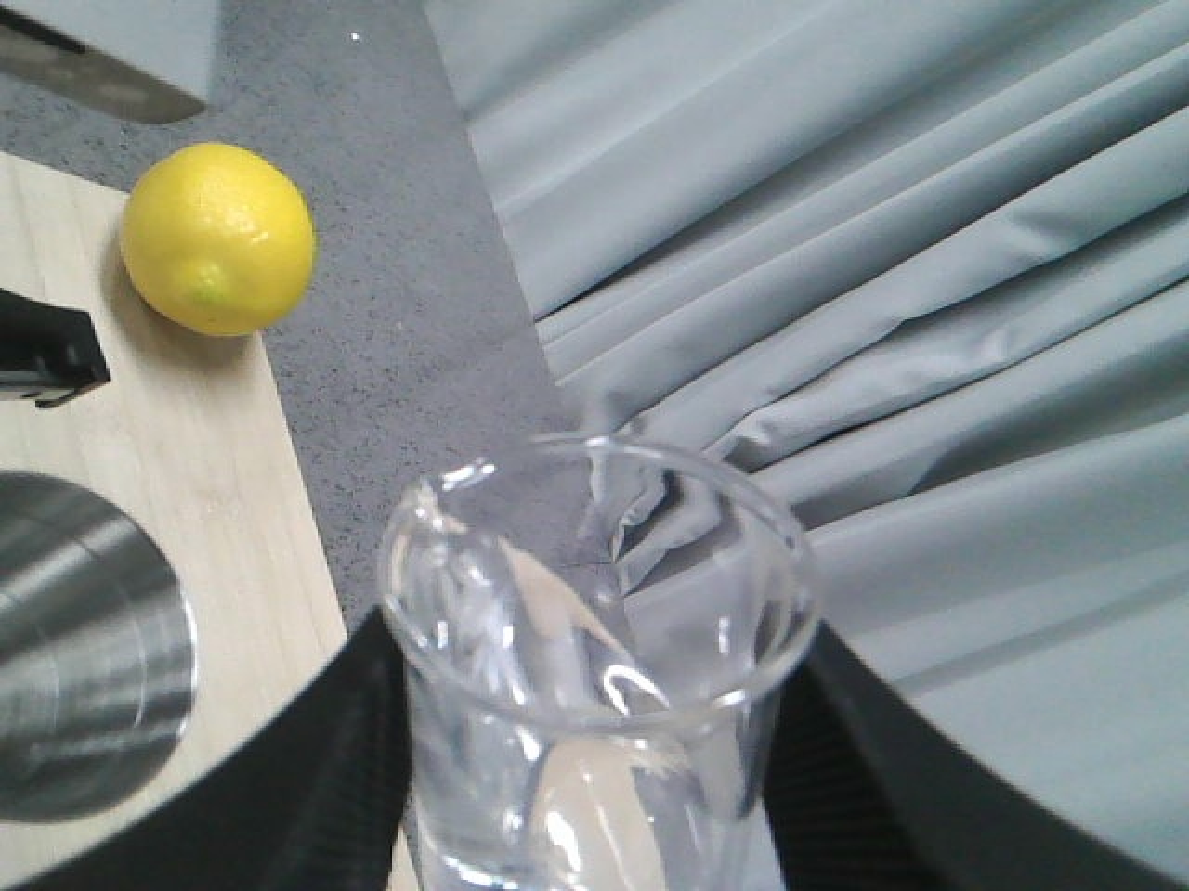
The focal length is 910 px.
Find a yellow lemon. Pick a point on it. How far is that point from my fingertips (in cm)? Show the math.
Where the fingertips would meet: at (606, 672), depth ~ 11.7 cm
Yellow lemon: at (218, 238), depth ~ 30.6 cm
Ahead = object depth - fingertip depth = 30.6 - 11.7 = 18.9 cm
Right of the fingertips ~ -12.9 cm
Down from the fingertips ~ -9.4 cm
Straight-line distance = sqrt(ahead**2 + right**2 + down**2) = sqrt(18.9**2 + (-12.9)**2 + (-9.4)**2) = 24.7 cm
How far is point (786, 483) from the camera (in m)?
0.613
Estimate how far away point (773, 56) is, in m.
0.660
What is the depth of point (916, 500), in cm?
59.0
